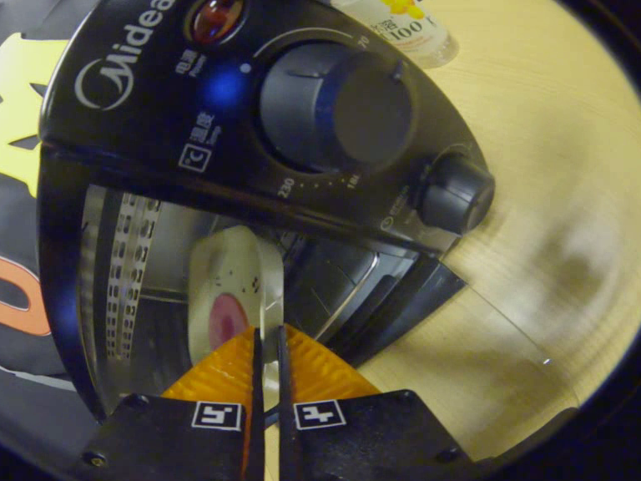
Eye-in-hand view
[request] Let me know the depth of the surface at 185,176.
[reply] 1.9 inches
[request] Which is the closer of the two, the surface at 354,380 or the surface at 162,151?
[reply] the surface at 162,151
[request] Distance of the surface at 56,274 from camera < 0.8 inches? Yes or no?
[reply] no
